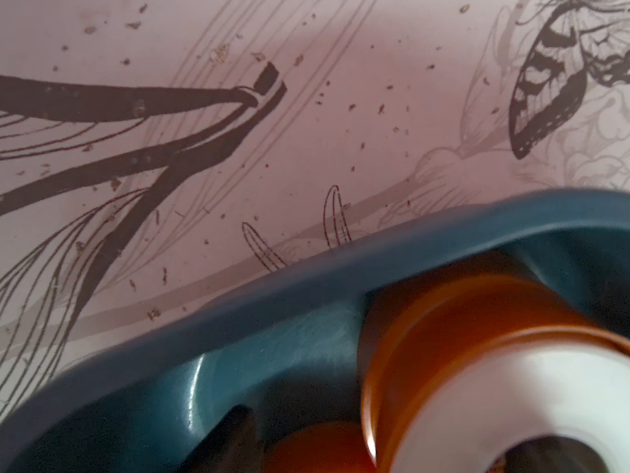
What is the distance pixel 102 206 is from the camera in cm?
13.0

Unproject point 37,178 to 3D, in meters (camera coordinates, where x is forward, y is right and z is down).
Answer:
(0.130, -0.079, -0.017)

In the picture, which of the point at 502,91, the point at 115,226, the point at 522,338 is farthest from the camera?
the point at 115,226

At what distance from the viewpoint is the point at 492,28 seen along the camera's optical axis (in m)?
0.105

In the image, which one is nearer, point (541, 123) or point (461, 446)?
point (461, 446)

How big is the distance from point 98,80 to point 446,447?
0.126 metres

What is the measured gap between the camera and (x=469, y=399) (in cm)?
6.9

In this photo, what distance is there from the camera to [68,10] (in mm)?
118

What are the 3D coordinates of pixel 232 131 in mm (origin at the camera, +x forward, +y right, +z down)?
(120, -23, -30)

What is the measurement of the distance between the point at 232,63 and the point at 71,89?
4.6 cm

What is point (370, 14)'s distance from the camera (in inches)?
4.26

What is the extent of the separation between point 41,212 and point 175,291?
0.044 meters

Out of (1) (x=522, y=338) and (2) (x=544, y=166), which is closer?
(1) (x=522, y=338)

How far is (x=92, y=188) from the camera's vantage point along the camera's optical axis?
5.07 inches

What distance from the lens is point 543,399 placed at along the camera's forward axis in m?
0.067

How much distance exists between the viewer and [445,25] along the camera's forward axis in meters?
0.106

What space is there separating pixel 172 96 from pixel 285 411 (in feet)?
0.320

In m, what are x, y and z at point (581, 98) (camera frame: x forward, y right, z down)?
(0.106, 0.083, -0.040)

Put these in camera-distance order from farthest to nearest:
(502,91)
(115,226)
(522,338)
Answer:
(115,226)
(502,91)
(522,338)

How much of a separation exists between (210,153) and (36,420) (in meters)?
0.070

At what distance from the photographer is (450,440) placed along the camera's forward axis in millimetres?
71

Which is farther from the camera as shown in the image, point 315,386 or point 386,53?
point 315,386

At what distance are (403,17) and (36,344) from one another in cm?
14.7
